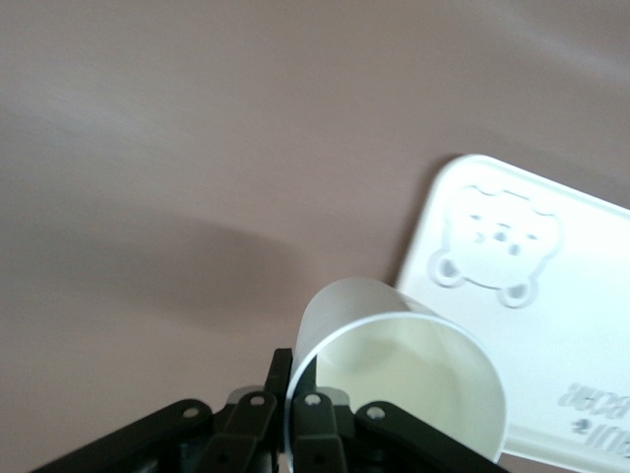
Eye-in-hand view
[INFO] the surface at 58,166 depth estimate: 26.1 centimetres
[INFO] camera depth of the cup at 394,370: 19.7 centimetres
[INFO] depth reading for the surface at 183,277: 27.9 centimetres
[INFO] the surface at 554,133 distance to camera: 29.0 centimetres
